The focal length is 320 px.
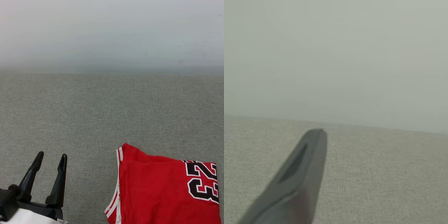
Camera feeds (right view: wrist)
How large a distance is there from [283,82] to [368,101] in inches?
7.15

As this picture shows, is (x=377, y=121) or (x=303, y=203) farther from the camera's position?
(x=377, y=121)

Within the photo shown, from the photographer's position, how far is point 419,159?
42.7 centimetres

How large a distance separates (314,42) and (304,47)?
24 mm

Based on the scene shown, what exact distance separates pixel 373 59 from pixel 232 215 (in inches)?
17.77

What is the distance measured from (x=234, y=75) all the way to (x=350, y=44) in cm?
23.3

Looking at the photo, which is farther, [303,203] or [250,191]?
[250,191]

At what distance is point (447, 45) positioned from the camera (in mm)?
662

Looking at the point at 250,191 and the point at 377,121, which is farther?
the point at 377,121

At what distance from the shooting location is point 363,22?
634 mm

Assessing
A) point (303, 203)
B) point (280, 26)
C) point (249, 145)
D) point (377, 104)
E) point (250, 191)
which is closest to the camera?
point (303, 203)

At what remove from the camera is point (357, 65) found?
0.673 meters

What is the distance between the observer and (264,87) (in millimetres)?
686

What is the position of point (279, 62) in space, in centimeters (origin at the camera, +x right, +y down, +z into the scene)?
(-10.7, -9.8, 66.5)

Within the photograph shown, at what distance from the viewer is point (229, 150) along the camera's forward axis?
401 millimetres

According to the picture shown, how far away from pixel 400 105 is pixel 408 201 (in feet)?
1.318

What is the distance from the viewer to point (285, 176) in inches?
3.51

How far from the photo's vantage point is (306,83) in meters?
0.685

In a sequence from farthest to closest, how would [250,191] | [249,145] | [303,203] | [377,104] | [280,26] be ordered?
[377,104], [280,26], [249,145], [250,191], [303,203]

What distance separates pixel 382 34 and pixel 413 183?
36.8 centimetres

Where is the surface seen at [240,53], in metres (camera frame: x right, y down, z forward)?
(-0.176, -0.112, 0.655)

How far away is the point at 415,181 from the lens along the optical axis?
0.376 metres

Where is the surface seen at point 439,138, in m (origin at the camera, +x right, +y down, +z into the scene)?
(0.169, 0.043, 0.505)
